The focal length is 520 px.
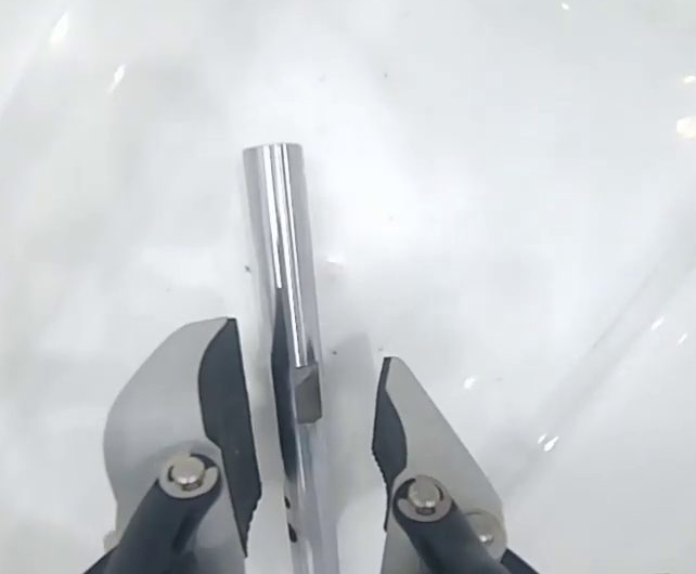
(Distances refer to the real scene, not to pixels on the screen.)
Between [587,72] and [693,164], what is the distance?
41mm

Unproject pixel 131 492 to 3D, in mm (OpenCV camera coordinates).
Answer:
(-40, 38, 89)

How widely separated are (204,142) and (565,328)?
11.1 cm

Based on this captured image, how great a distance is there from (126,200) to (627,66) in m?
0.132

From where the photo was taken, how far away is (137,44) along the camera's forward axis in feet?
0.398

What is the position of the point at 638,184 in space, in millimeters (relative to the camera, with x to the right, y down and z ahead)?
(78, -27, 155)

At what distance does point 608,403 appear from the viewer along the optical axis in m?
0.166

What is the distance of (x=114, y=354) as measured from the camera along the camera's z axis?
0.128 m

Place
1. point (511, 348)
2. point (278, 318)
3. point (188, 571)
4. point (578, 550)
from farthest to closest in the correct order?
point (578, 550) → point (511, 348) → point (278, 318) → point (188, 571)

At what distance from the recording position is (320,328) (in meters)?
0.140

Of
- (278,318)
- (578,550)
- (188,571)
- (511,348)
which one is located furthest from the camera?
(578,550)

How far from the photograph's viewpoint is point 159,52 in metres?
0.123

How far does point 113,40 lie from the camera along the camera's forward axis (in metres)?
0.120

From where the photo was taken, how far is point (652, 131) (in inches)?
6.05

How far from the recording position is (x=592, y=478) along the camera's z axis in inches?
6.83

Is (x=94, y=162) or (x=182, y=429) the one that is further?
(x=94, y=162)

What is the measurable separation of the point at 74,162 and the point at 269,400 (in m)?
0.076

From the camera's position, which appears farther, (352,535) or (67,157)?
(352,535)

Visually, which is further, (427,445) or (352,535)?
(352,535)

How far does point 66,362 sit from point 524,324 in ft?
0.411

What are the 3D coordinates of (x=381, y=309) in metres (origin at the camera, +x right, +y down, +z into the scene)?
(0.009, 0.006, 0.144)

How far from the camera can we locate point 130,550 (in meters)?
0.073

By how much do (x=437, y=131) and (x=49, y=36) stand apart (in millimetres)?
94
